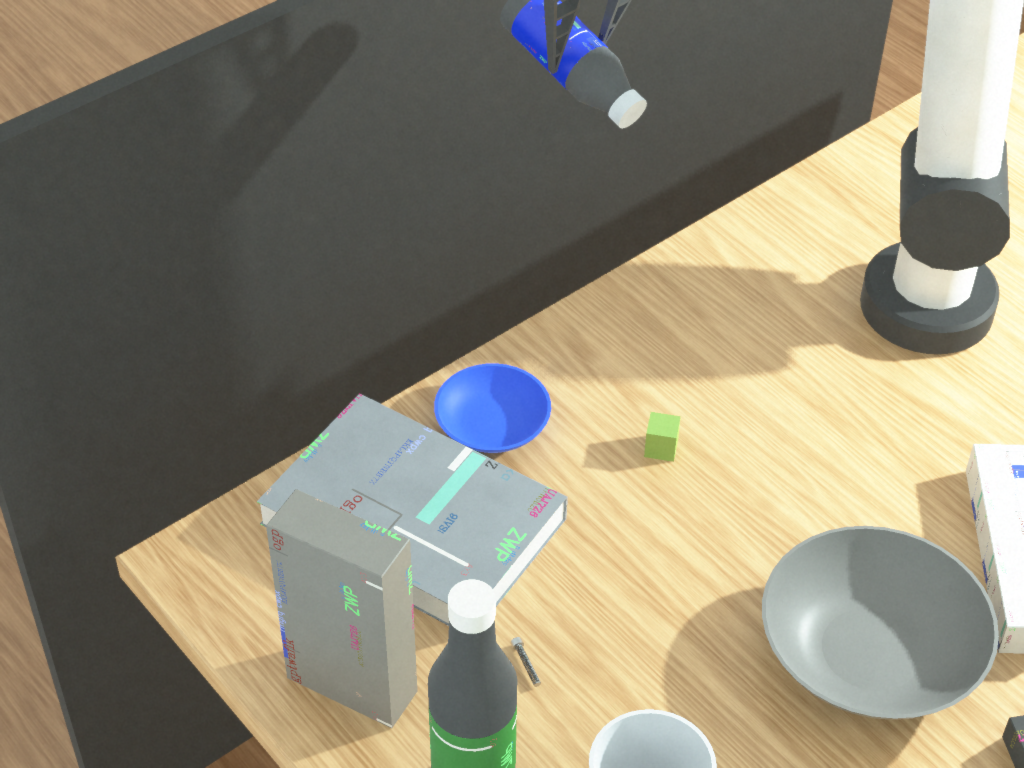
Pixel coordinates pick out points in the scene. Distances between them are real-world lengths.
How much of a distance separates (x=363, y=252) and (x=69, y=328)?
1.049 ft

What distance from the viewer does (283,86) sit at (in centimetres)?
160.7

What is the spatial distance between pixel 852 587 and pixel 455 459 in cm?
33.3

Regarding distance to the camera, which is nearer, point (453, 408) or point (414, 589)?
point (414, 589)

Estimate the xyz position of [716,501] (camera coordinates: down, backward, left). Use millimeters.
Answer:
(96, -1541, -168)

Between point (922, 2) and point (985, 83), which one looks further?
point (922, 2)

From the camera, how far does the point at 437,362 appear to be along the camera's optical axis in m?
2.002

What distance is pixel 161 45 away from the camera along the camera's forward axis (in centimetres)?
310.8

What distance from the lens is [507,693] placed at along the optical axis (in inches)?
48.84

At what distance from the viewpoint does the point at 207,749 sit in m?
2.159

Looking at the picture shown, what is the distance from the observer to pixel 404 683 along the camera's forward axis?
1.378m

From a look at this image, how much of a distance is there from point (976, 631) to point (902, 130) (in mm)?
627

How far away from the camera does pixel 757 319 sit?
5.527ft

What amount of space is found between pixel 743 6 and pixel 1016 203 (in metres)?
0.379

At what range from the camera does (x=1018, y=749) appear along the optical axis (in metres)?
1.361

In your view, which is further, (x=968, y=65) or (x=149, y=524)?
(x=149, y=524)

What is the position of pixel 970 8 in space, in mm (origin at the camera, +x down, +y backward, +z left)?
(-283, -1417, -346)
